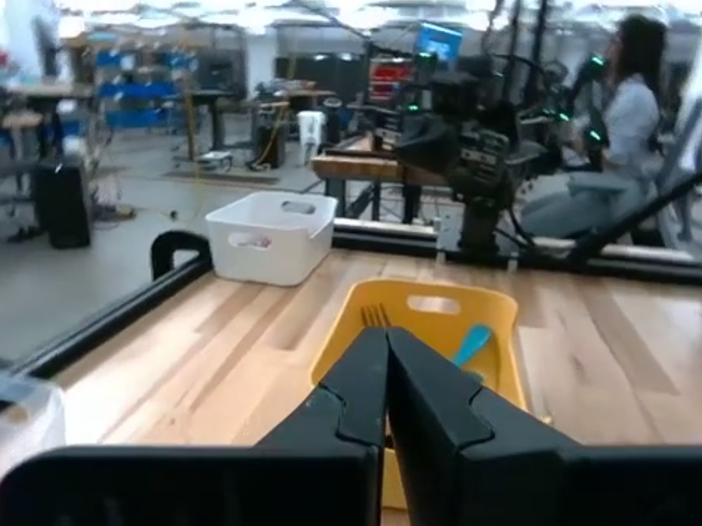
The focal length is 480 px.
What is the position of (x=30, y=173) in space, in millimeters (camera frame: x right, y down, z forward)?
(-2236, -623, 3278)

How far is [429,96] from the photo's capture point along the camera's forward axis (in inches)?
23.98

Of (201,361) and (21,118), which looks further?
(21,118)

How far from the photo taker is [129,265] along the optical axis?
308.7 centimetres

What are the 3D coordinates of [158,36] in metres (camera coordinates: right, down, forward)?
(-1.971, -2.325, 4.856)

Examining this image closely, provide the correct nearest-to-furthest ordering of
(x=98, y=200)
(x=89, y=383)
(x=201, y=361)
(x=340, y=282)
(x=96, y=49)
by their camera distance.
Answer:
1. (x=89, y=383)
2. (x=201, y=361)
3. (x=340, y=282)
4. (x=98, y=200)
5. (x=96, y=49)

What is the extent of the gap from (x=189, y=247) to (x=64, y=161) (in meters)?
3.224

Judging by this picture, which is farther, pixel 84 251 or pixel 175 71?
pixel 175 71

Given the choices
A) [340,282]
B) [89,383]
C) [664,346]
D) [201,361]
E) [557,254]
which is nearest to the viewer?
[89,383]

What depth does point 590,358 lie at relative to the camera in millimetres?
485

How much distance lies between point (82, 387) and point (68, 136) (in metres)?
4.605

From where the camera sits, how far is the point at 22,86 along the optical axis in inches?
148.06

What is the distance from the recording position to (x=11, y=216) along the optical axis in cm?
368.1

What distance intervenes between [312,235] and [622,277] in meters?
0.457

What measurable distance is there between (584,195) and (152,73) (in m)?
4.589

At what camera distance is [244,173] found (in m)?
5.179

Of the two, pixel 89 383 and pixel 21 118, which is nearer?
pixel 89 383

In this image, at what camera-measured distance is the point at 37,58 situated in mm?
4112

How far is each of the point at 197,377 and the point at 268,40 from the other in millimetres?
5152

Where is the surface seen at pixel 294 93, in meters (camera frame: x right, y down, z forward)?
(-0.598, -1.794, 5.074)

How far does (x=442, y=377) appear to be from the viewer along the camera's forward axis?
0.077 metres

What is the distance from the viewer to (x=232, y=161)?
5321mm

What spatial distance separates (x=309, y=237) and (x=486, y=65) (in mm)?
317
